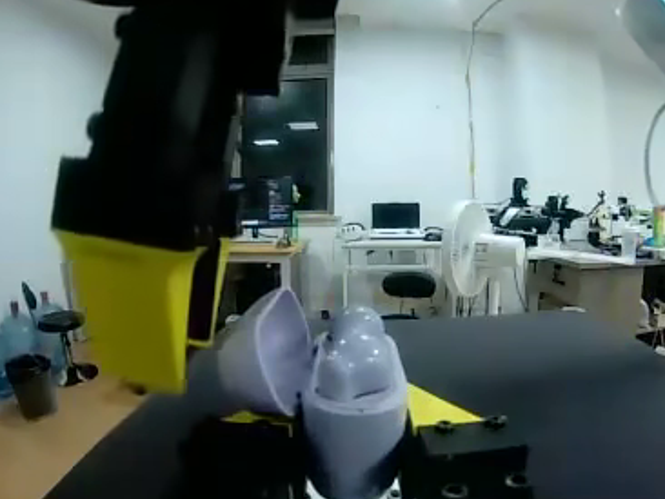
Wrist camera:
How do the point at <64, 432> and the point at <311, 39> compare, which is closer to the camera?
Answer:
the point at <64, 432>
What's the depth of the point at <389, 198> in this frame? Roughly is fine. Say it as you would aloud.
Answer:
two hundred eighty centimetres
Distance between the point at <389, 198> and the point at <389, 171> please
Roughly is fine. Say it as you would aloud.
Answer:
twenty centimetres
